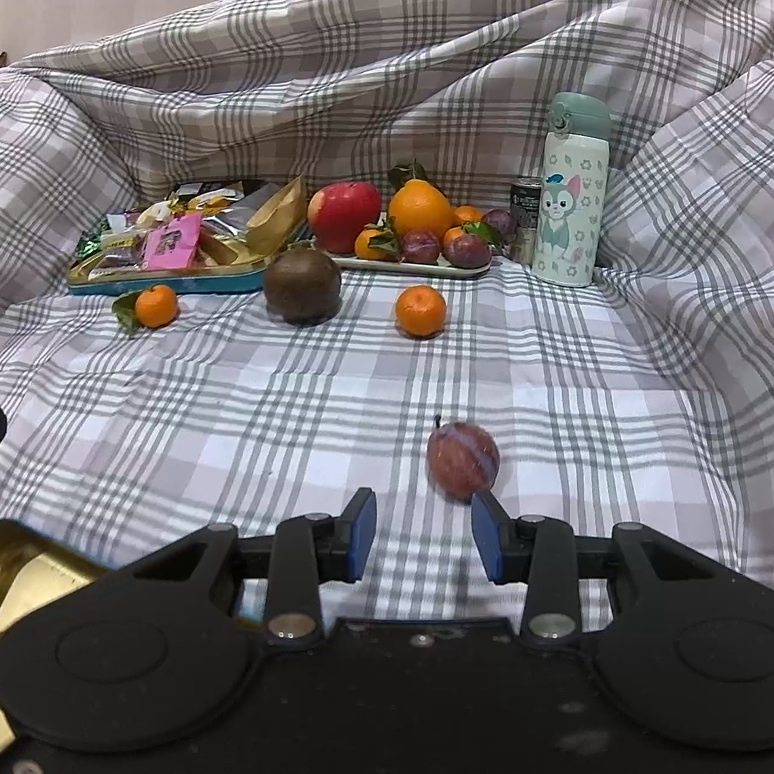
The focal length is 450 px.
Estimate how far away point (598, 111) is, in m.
0.332
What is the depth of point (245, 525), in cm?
22.6
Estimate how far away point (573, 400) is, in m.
0.301
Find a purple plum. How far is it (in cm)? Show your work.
Position in the image: (462, 459)
Edge pixels: (451, 500), (471, 424)
Apparent size = √((471 - 451)² + (500 - 424)²) = 79 px
True size ≈ 4.3 cm
Depth = focal length × true size / apparent size = 450 × 4.3 / 79 = 24.5 cm
